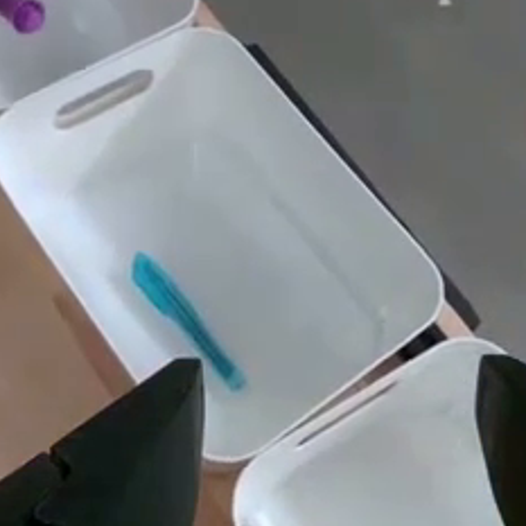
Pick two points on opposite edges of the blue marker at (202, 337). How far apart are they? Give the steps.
Actual size ≈ 8.8 cm
Opposite edges: (133, 259), (243, 384)
Apparent size = √((243 − 133)² + (384 − 259)²) = 167 px
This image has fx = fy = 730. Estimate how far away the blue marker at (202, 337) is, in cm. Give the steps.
Depth = focal length × actual size ÷ apparent size = 730 × 8.8 ÷ 167 = 38.5 cm
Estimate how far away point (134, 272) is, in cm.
38.7
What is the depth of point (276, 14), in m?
1.66
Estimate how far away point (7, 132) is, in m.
0.34
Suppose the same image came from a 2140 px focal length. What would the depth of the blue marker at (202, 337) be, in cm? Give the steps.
Depth = focal length × actual size ÷ apparent size = 2140 × 8.8 ÷ 167 = 112.8 cm
